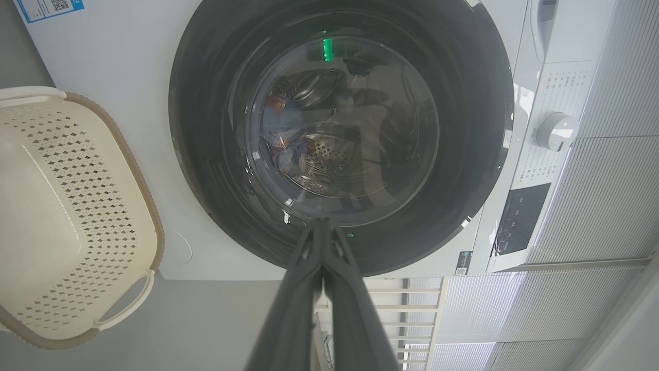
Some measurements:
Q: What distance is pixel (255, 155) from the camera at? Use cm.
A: 41.8
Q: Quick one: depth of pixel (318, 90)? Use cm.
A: 37.8
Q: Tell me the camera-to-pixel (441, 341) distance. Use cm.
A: 190.1
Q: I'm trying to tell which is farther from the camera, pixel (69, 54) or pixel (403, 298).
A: pixel (403, 298)
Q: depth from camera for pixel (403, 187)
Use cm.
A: 41.7
